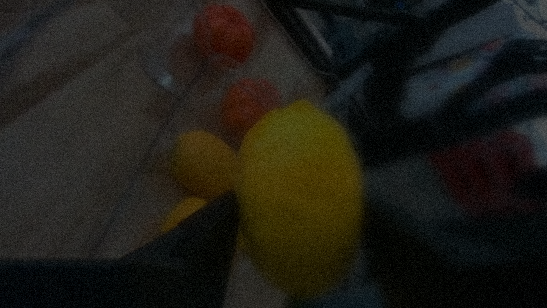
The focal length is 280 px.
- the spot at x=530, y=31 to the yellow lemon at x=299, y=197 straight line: 147 in
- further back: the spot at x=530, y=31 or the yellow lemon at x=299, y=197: The spot at x=530, y=31
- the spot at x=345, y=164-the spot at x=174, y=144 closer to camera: The spot at x=345, y=164
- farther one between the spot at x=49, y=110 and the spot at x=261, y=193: The spot at x=49, y=110
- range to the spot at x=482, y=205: 180 in
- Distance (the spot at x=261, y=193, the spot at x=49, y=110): 8 in
